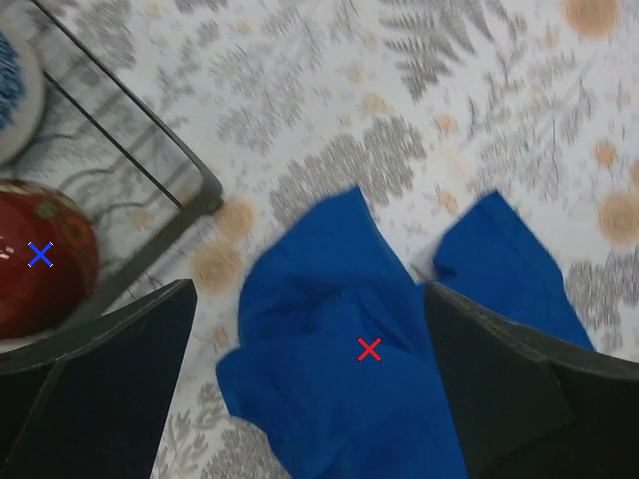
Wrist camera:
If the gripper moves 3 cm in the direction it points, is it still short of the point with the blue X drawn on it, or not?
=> yes
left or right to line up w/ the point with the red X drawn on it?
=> right
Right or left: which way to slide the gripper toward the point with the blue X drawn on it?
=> left
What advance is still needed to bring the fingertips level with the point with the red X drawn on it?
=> 2.4 cm
